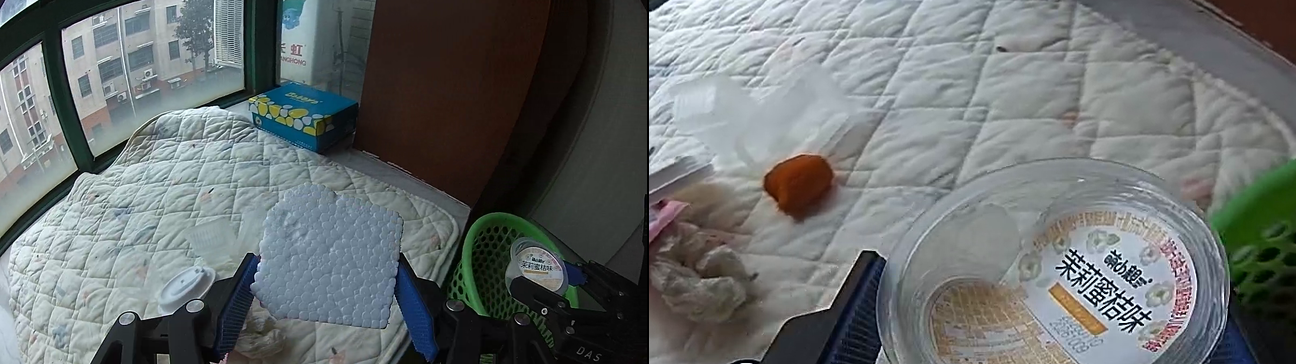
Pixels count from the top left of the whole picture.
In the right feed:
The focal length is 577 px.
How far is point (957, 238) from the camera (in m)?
0.121
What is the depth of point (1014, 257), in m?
0.117
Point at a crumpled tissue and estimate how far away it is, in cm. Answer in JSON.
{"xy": [701, 276], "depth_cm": 28.7}
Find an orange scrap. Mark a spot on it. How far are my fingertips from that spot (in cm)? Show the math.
Where the fingertips would meet: at (1041, 276), depth ≈ 12.9 cm
Orange scrap: at (797, 182), depth ≈ 35.2 cm
Forward = object depth − fingertip depth = 35.2 − 12.9 = 22.3 cm
Right of the fingertips ≈ -15.7 cm
Down from the fingertips ≈ 0.6 cm
Distance = √(forward² + right² + down²) = √(22.3² + (-15.7)² + 0.6²) = 27.3 cm
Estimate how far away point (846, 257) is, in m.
0.326
